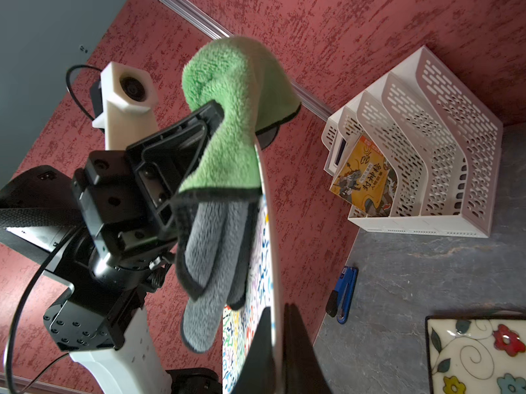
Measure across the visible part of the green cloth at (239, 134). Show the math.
Physical size ≈ 8.4 cm
Opposite edges: (238, 189), (242, 37)
Size in the image = √((242 − 238)² + (189 − 37)²) = 152 px
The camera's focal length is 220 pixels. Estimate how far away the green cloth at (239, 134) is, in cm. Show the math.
Depth = focal length × physical size / size in the image = 220 × 8.4 / 152 = 12.2 cm
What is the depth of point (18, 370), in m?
0.552
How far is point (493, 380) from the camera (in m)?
0.346
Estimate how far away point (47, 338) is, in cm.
57.0
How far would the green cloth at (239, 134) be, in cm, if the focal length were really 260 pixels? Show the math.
Depth = focal length × physical size / size in the image = 260 × 8.4 / 152 = 14.4 cm
